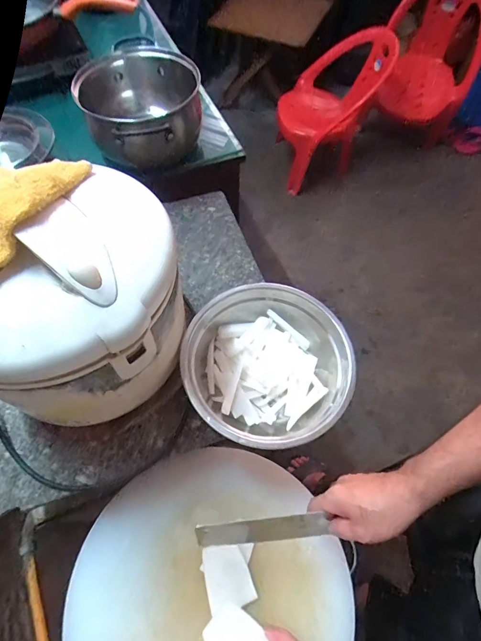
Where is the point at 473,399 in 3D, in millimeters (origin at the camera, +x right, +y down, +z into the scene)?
(848, 288, 1369)

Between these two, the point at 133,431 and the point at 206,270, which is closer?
the point at 133,431

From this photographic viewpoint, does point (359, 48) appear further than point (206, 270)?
Yes

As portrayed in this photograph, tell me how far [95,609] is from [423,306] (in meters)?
1.534

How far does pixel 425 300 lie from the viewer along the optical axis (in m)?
1.595

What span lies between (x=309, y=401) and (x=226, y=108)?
2.292m

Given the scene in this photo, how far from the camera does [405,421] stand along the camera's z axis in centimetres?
133.1

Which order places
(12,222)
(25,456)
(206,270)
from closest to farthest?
(12,222), (25,456), (206,270)

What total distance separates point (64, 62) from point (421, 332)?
4.798 ft

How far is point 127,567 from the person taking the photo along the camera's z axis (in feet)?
1.638

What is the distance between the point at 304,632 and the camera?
0.473 m

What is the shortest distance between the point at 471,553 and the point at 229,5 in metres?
2.049

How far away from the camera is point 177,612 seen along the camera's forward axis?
491mm

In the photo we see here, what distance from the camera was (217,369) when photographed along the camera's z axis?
544mm

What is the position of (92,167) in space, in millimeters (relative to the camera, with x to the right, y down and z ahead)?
(-164, -169, 415)

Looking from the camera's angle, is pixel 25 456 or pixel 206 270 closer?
pixel 25 456

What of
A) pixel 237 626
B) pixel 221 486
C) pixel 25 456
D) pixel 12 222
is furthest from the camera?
pixel 221 486

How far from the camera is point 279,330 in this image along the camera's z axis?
57.6cm

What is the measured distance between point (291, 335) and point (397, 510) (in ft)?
0.857

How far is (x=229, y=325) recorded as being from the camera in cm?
57.9

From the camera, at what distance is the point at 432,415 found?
134.7cm

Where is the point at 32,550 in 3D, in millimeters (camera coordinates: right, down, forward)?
(-325, 360, 588)

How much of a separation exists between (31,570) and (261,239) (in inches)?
55.51
